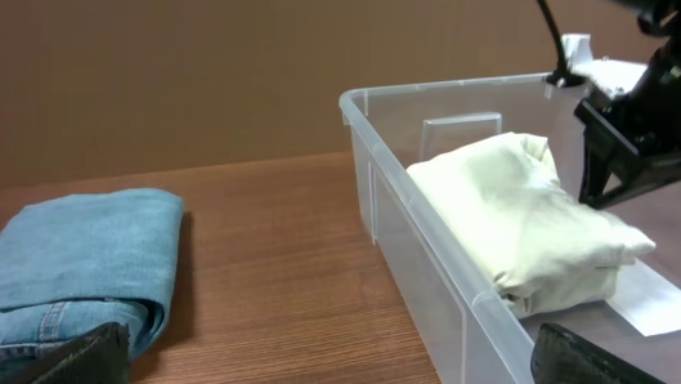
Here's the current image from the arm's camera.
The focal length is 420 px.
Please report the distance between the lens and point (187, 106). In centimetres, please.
56.1

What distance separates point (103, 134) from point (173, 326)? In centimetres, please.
34.7

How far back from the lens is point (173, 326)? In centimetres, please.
33.4

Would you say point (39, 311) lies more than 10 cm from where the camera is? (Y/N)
Y

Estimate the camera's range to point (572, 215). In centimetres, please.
30.7

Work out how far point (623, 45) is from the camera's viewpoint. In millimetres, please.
627

